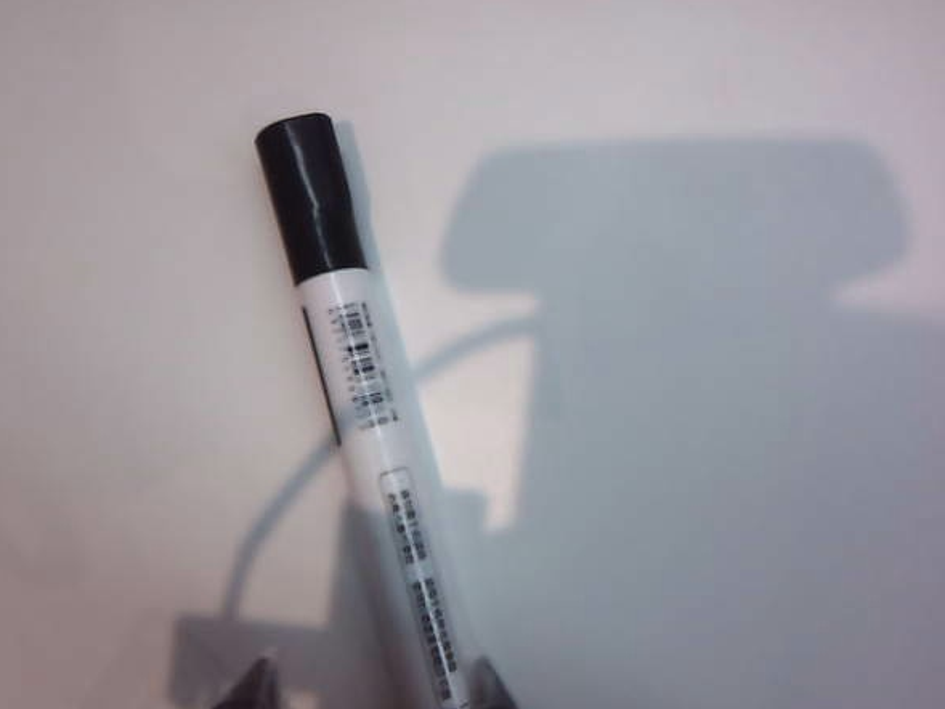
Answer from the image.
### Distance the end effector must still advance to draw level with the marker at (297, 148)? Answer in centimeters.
Roughly 8 cm ahead of the tips.

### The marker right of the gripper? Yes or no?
no

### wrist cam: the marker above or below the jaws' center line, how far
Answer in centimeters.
Offset is 5 cm up.

